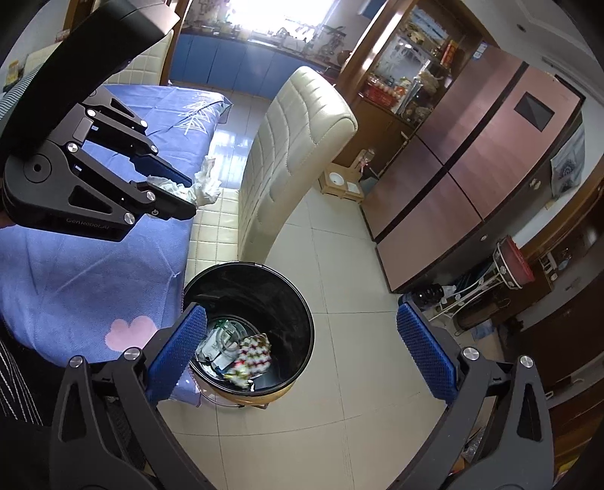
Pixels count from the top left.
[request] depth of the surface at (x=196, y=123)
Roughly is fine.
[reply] The distance between the camera and the surface at (x=196, y=123) comes out to 463 mm.
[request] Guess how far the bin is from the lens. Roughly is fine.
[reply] The image puts the bin at a depth of 393 mm.
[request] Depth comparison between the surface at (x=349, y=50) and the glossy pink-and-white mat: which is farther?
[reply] I can't spot any glossy pink-and-white mat.
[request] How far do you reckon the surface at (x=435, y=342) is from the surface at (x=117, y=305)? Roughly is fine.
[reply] The surface at (x=117, y=305) lies at a distance from the surface at (x=435, y=342) of about 291 mm.
